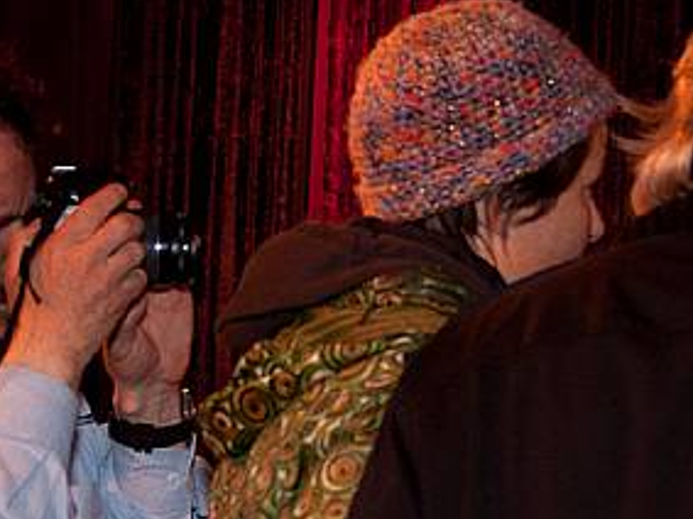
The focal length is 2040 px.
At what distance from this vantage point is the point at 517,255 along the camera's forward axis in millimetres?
2021

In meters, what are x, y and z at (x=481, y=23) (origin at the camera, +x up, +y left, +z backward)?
(0.23, -0.13, -2.04)

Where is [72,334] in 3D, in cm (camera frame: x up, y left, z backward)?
(-8, 30, -227)

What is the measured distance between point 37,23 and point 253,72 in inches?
35.2

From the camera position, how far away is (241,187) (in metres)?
7.91

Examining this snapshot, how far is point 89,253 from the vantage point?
2307mm

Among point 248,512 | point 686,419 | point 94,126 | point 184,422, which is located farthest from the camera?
point 94,126

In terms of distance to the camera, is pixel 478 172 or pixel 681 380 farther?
pixel 478 172

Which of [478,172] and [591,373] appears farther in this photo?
[478,172]

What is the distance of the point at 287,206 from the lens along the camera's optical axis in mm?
7811

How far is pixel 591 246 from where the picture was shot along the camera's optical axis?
2.03 m

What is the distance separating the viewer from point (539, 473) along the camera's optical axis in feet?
5.41

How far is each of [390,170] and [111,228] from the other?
461mm

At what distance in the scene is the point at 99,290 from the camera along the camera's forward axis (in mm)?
2287

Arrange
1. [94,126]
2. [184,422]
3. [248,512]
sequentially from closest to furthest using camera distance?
[248,512] → [184,422] → [94,126]

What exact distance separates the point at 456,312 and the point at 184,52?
6200 millimetres

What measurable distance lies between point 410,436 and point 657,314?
0.25m

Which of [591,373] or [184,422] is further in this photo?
[184,422]

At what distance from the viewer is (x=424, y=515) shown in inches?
67.2

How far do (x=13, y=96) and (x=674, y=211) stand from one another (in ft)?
3.87

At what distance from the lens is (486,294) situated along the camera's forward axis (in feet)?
6.37

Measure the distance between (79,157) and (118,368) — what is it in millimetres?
5674

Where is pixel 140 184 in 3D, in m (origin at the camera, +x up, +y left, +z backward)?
(0.29, 0.79, -7.98)
